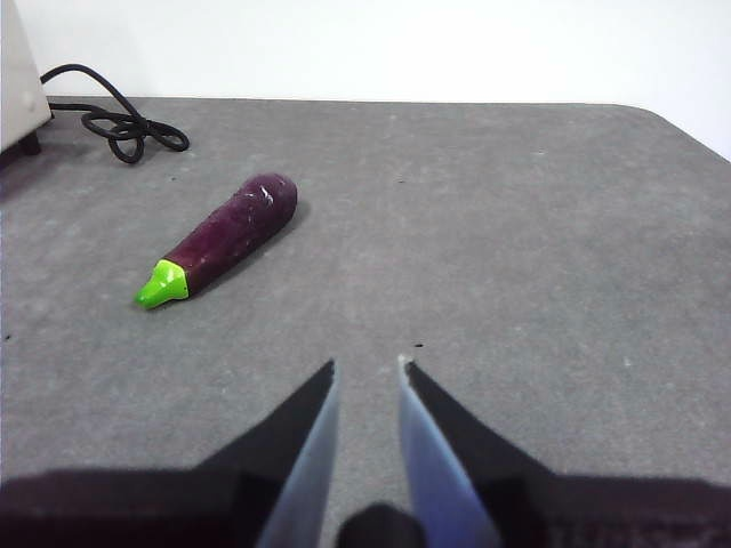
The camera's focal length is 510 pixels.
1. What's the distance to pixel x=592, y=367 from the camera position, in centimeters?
30.1 cm
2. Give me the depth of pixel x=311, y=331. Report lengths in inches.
12.6 in
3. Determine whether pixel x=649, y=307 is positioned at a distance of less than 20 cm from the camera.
no
